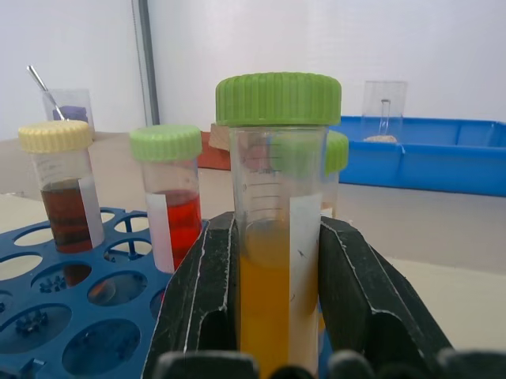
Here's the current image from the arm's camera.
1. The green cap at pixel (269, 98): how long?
3.2 cm
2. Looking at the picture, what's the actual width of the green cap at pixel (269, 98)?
1.1 cm
